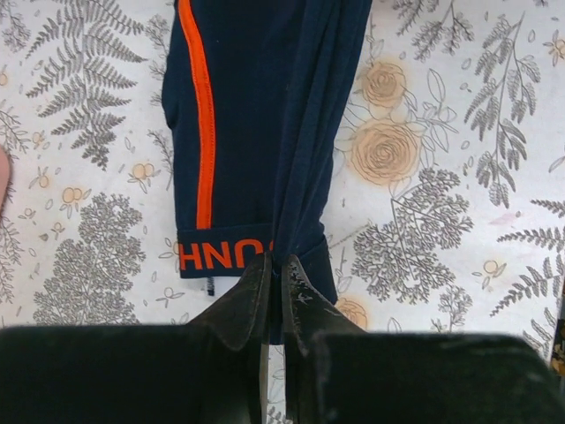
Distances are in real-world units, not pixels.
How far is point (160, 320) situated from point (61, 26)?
8.99 inches

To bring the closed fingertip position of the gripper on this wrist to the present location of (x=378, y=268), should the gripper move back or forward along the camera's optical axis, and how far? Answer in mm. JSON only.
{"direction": "forward", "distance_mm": 81}

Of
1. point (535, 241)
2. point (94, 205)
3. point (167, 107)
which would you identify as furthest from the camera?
point (94, 205)

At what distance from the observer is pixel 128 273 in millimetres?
265

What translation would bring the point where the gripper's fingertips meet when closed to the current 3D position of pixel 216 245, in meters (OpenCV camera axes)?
(-0.036, -0.001, 0.075)

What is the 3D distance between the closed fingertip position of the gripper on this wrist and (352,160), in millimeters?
110

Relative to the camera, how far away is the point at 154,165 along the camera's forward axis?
262 millimetres

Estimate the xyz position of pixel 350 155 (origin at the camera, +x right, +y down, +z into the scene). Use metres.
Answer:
(0.042, -0.035, 0.235)

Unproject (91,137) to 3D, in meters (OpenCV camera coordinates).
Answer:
(-0.138, -0.054, 0.273)

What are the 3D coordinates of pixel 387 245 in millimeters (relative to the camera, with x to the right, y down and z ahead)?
(63, 20, 230)

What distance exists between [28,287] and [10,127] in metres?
0.123

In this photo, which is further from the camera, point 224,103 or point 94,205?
point 94,205

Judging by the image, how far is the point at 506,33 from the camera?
0.218 m

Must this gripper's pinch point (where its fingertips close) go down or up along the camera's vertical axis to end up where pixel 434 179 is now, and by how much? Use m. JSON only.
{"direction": "up", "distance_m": 0.039}

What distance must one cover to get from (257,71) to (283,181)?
0.109 m

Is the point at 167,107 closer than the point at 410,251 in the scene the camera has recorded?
No

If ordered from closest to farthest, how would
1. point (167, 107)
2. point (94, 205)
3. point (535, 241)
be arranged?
point (535, 241), point (167, 107), point (94, 205)

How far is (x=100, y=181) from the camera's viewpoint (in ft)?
0.889

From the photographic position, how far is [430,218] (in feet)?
0.738

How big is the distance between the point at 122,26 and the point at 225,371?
0.291 metres

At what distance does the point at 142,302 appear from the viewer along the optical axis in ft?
0.860

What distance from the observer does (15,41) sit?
28.9cm

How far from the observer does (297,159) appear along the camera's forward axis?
14.3 centimetres

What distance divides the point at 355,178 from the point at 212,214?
9.0 centimetres

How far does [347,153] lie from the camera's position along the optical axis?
0.235m

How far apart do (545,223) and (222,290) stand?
197 mm

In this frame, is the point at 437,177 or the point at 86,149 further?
the point at 86,149
